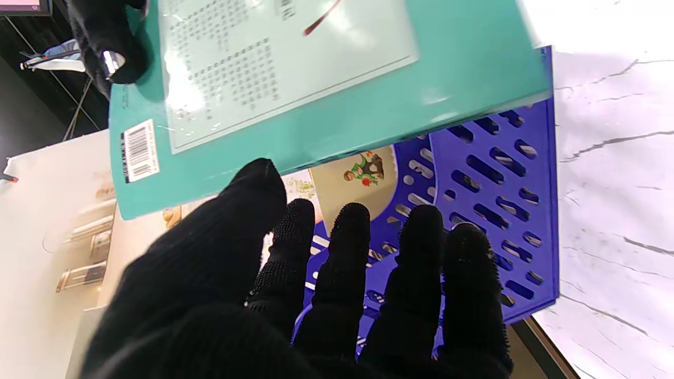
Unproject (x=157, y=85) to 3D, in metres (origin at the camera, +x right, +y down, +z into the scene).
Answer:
(-0.093, -0.062, 0.158)

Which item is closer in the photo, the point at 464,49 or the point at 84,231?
the point at 464,49

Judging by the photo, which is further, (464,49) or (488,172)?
(488,172)

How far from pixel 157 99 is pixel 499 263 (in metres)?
0.323

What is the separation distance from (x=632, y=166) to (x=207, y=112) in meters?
0.298

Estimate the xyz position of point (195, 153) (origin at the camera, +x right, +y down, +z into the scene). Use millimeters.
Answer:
(-68, -24, 149)

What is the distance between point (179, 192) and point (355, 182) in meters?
0.232

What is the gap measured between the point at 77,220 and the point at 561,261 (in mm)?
1105

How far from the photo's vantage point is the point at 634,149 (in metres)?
0.207

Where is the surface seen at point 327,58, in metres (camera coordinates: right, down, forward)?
(0.001, -0.061, 0.124)

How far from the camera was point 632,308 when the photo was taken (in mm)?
242

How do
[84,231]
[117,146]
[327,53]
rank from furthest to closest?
1. [84,231]
2. [117,146]
3. [327,53]

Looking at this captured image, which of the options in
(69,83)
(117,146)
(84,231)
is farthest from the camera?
(69,83)

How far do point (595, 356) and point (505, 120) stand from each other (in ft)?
0.861

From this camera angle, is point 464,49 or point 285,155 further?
point 285,155

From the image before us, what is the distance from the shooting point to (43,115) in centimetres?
323.7

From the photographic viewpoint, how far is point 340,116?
12.2 centimetres

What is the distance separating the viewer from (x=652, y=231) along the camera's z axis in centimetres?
21.1

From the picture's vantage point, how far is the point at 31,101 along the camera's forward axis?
122.89 inches

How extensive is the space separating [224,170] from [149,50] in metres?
0.090

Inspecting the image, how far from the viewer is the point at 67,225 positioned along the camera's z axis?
2.683 ft

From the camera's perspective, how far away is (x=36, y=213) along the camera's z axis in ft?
2.835

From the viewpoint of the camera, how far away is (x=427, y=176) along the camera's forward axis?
1.051ft
